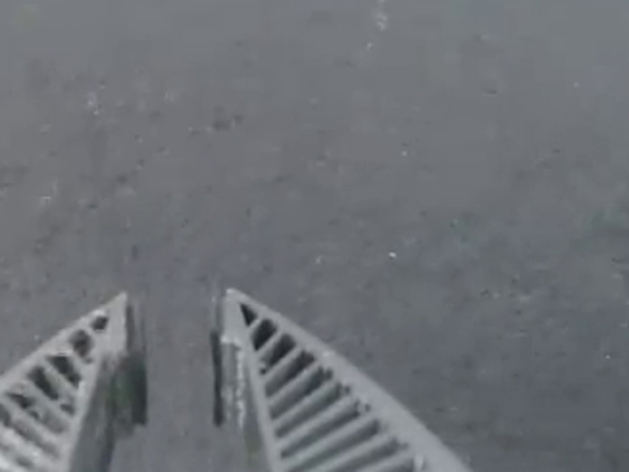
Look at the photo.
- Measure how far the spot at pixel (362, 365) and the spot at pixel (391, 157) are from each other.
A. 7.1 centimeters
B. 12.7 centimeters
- A. 7.1 centimeters
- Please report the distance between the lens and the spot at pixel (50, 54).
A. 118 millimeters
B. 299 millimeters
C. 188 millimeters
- B. 299 millimeters
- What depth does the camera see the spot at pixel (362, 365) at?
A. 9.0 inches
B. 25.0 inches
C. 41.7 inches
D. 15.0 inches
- A. 9.0 inches
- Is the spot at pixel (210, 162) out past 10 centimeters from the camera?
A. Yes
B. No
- A. Yes
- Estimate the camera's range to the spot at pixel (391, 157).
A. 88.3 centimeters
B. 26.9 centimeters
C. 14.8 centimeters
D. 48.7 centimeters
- B. 26.9 centimeters
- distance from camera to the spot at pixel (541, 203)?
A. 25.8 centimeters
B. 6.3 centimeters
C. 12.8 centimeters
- A. 25.8 centimeters
